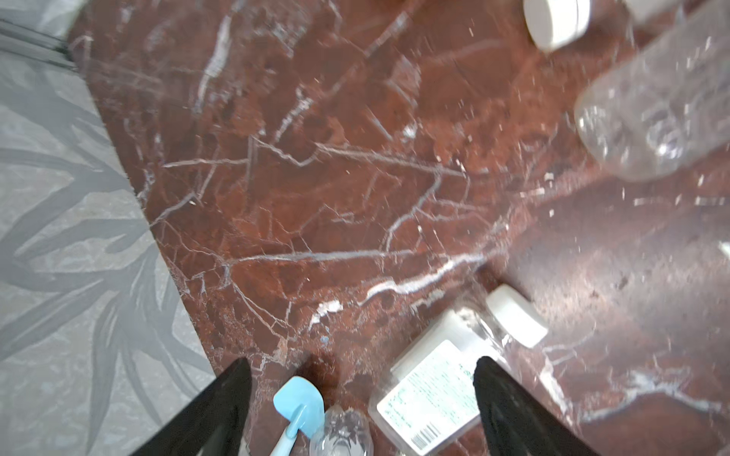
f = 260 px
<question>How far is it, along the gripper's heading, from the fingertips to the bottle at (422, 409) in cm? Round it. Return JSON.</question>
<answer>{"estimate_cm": 6}</answer>
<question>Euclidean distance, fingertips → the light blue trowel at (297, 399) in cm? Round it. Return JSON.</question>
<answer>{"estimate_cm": 26}</answer>
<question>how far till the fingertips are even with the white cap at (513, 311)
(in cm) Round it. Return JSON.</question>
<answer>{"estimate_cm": 7}</answer>
